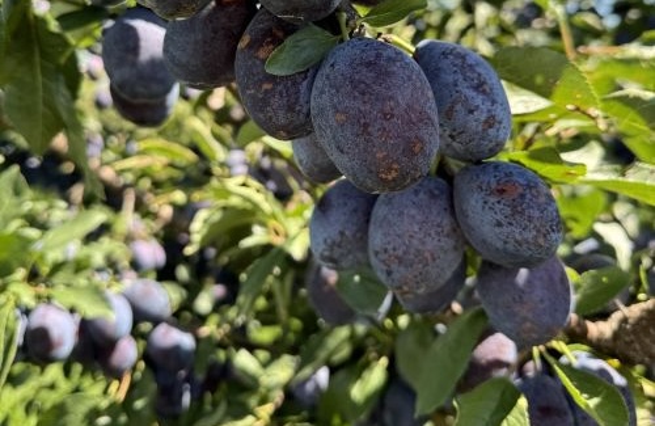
[request] I want to know how far the green leaf at column 448, row 361 is from the camera. I need it in millimetres. Answer in a sentence.
[reply] The image puts the green leaf at column 448, row 361 at a depth of 408 mm.
